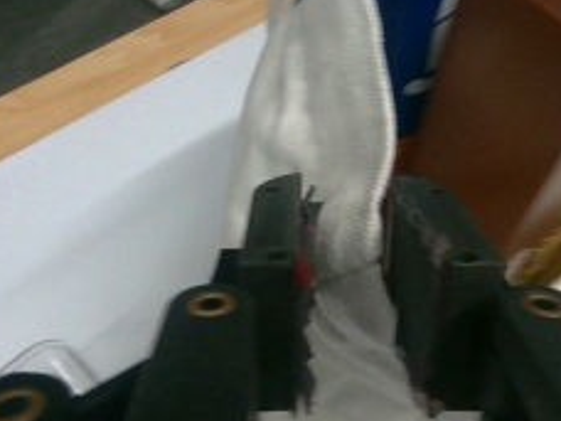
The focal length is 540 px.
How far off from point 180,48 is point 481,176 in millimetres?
324

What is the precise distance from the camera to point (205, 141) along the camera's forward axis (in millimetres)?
350

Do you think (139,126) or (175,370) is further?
(139,126)

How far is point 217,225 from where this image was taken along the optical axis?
0.310 meters

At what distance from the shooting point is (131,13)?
1499 mm

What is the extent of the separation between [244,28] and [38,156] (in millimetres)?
205

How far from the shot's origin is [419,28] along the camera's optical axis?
0.169 metres

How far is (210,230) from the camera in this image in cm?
30.8

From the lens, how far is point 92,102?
40.2cm

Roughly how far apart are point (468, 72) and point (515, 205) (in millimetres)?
45

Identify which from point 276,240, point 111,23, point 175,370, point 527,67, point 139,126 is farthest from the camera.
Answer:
point 111,23

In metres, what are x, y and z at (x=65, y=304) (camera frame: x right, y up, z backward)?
(-0.112, -0.049, -0.281)

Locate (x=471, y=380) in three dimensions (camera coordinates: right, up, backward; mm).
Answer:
(29, -26, -81)

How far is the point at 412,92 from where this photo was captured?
0.612 feet

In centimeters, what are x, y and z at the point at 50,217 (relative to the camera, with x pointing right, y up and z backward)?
(-13.4, -0.4, -31.6)

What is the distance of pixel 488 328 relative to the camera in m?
0.076

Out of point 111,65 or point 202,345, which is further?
point 111,65

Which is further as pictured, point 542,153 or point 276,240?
point 542,153

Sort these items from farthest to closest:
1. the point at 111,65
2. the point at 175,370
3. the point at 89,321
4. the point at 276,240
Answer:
the point at 111,65
the point at 89,321
the point at 276,240
the point at 175,370

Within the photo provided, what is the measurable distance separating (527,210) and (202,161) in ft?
0.715

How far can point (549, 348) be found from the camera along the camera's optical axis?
2.46 inches

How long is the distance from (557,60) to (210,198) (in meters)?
0.221

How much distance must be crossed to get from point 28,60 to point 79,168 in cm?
121.9
